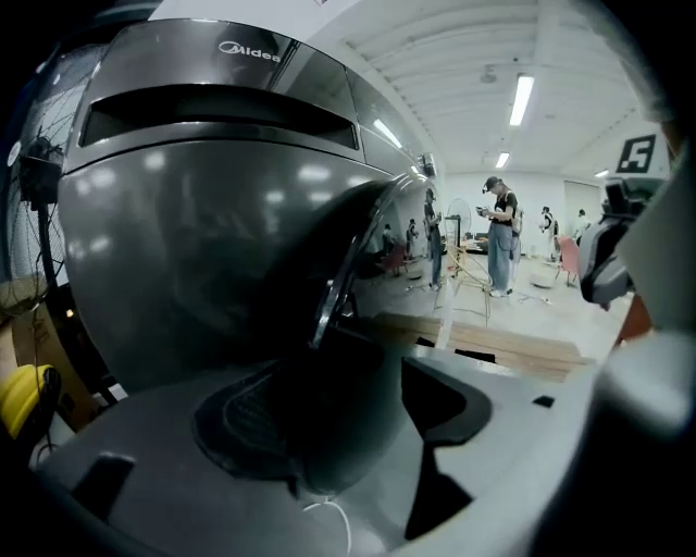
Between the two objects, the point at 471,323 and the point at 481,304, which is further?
the point at 481,304

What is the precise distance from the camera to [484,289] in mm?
2046

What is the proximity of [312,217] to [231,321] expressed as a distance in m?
0.084

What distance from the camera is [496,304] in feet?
5.492

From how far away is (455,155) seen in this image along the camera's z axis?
11.608ft

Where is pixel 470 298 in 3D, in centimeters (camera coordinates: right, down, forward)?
(165.4, 27.5, 190.3)

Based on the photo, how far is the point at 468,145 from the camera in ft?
9.289

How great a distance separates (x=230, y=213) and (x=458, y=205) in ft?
12.183

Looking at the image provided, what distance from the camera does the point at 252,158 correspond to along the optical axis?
0.233 feet

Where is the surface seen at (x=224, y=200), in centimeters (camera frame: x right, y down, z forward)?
(-6.2, -3.9, 6.7)

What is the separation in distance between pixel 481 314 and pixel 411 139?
201.1 centimetres

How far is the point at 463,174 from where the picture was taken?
167.31 inches

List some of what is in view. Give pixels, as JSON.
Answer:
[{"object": "door", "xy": [381, 250]}, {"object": "person", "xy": [500, 235]}]

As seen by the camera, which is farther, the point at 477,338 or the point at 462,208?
the point at 462,208

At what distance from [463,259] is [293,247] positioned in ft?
16.219

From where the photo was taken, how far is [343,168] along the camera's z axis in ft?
0.390

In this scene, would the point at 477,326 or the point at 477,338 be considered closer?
the point at 477,338

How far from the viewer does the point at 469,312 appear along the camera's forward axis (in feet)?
5.284
